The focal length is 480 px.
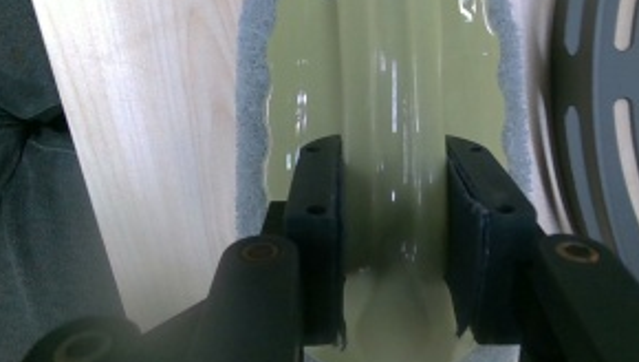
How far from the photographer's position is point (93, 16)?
217 mm

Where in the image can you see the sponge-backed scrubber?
[382,38]

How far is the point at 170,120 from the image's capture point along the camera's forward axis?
225mm

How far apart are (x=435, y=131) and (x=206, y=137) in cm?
15.5

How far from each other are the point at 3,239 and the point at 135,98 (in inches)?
6.81

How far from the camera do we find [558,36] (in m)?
0.192

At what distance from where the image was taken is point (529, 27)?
0.198 metres

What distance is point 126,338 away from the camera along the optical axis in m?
0.062

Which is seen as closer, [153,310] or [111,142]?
[111,142]

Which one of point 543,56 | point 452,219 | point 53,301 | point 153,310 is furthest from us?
point 53,301

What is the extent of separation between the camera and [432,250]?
9.0 centimetres

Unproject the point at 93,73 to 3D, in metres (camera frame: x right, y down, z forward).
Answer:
(-0.104, -0.049, 0.223)

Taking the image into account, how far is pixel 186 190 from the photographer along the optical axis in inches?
9.18

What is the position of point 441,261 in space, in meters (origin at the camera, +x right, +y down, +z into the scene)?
(0.023, 0.015, 0.091)

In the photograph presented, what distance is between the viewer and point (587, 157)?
205 millimetres

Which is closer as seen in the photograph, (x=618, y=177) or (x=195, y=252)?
(x=618, y=177)

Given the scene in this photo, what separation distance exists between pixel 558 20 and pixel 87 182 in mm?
227

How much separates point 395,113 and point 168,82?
0.523ft
